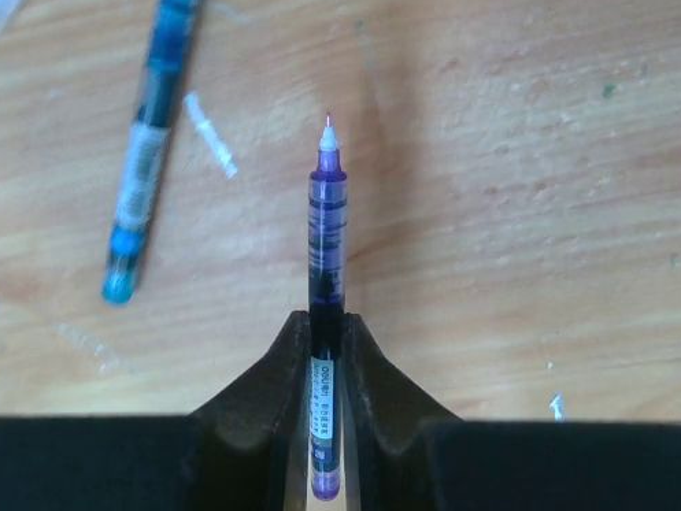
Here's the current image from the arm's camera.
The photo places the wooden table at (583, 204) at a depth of 6 in.
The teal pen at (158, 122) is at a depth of 6 in.
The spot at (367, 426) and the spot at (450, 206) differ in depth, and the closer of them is the spot at (367, 426).
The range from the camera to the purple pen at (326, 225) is 5 in.
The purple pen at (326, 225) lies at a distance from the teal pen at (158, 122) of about 2 in.
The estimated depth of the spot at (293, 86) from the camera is 6 in.
